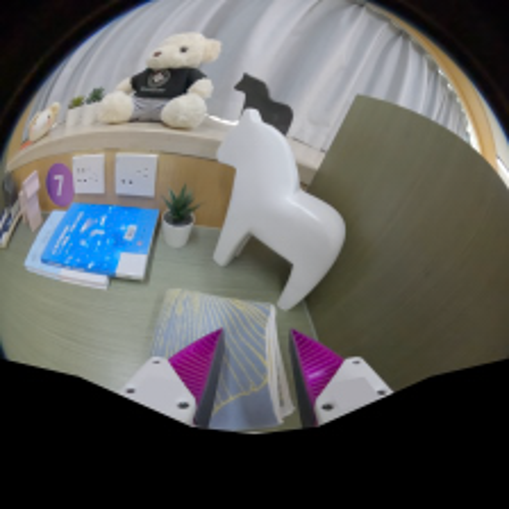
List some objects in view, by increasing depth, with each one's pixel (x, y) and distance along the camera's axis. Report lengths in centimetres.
- gray patterned notebook: [253, 385], 21.5 cm
- white horse figurine: [269, 203], 25.7 cm
- blue book: [103, 239], 27.4 cm
- white wall socket: [135, 173], 29.7 cm
- black horse figurine: [278, 114], 32.4 cm
- small potted succulent: [178, 221], 35.0 cm

